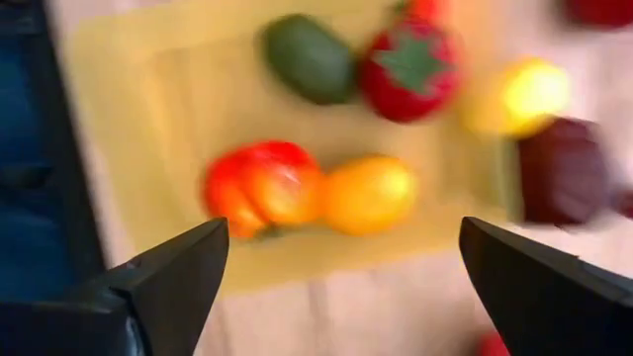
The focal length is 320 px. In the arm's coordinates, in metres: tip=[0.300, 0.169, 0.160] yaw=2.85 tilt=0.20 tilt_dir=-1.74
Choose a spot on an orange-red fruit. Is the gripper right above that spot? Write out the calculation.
Orange-red fruit: at (259, 188)
Spot straight below the gripper: (335, 176)
Gap right in the picture ≈ -0.048 m
Gap up in the picture ≈ -0.003 m
Picture right, in the arm's axes = (cos(yaw), sin(yaw)) = (cos(2.85), sin(2.85)) = (-0.958, 0.287)
Picture up, in the arm's axes = (-sin(yaw), cos(yaw)) = (-0.287, -0.958)
Move = gap right × picture right + gap up × picture up = -0.048 × (-0.958, 0.287) + (-0.003) × (-0.287, -0.958) = (0.047, -0.011) m
New position = tip + move = (0.300, 0.169) + (0.047, -0.011) = (0.347, 0.158) m
Distance to move = √(0.047² + (-0.011)²) = 0.048 m
Lined up (within 0.02 m)? 0.048 ≥ 0.02, so no
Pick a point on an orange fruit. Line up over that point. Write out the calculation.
Orange fruit: at (371, 193)
Spot straight below the gripper: (335, 176)
Gap right in the picture ≈ 0.025 m
Gap up in the picture ≈ -0.009 m
Picture right, in the arm's axes = (cos(yaw), sin(yaw)) = (cos(2.85), sin(2.85)) = (-0.958, 0.287)
Picture up, in the arm's axes = (-sin(yaw), cos(yaw)) = (-0.287, -0.958)
Move = gap right × picture right + gap up × picture up = 0.025 × (-0.958, 0.287) + (-0.009) × (-0.287, -0.958) = (-0.021, 0.016) m
New position = tip + move = (0.300, 0.169) + (-0.021, 0.016) = (0.279, 0.185) m
Distance to move = √((-0.021)² + 0.016²) = 0.026 m
Lined up to begin with (within 0.02 m)? 0.026 ≥ 0.02, so no
